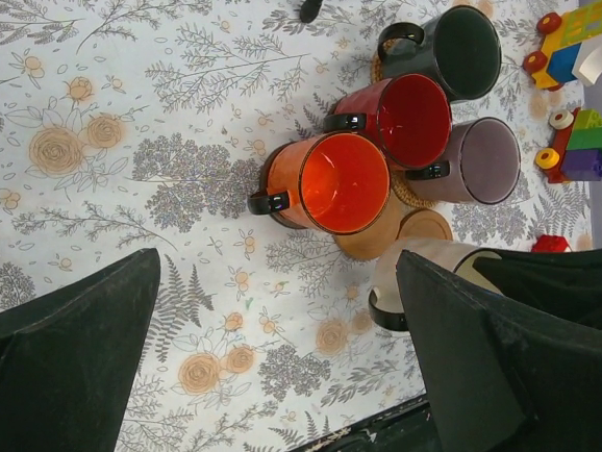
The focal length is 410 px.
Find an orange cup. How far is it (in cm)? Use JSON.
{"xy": [328, 180], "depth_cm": 42.1}
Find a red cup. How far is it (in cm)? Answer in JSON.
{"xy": [402, 113], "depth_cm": 42.9}
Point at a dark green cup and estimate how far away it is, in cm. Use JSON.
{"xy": [453, 50], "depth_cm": 40.4}
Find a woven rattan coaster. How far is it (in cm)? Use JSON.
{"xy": [409, 198], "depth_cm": 48.0}
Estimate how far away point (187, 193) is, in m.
0.38
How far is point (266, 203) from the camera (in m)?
0.33
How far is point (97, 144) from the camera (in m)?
0.35
